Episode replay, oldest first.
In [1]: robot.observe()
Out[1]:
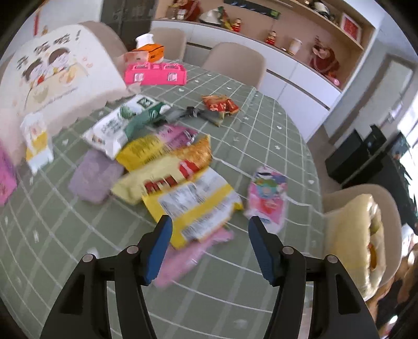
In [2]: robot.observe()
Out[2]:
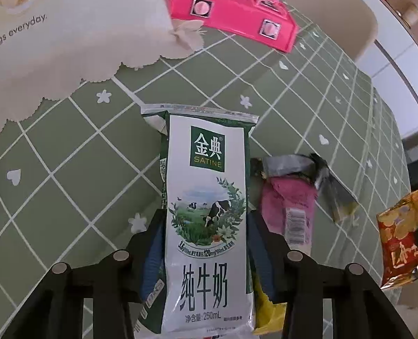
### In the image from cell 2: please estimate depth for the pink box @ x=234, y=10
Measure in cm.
20.7 cm

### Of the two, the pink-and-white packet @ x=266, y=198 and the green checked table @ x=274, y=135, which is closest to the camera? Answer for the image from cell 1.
The pink-and-white packet

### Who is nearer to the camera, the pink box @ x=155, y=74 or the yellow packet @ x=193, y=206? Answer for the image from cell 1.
The yellow packet

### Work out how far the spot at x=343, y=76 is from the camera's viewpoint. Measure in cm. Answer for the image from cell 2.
30.2 cm

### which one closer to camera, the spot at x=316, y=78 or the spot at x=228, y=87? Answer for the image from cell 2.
The spot at x=228, y=87

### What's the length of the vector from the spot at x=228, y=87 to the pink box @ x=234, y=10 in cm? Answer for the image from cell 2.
11.6 cm

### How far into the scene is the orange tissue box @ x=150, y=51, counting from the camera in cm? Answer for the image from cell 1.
37.5 cm

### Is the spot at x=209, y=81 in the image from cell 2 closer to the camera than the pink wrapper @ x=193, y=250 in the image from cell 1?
No

